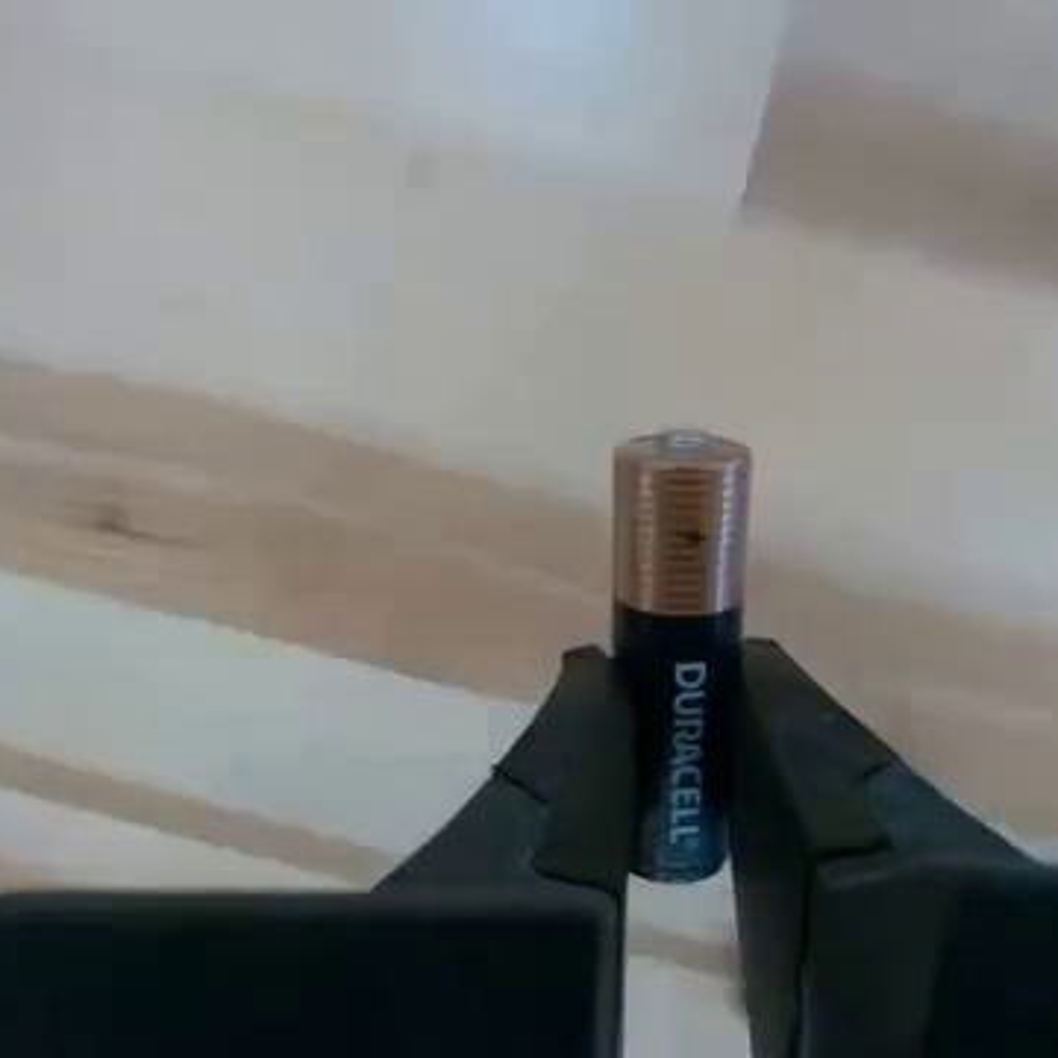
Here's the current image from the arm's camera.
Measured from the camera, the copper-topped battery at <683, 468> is 9 cm away.
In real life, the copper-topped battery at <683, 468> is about 2 cm long.
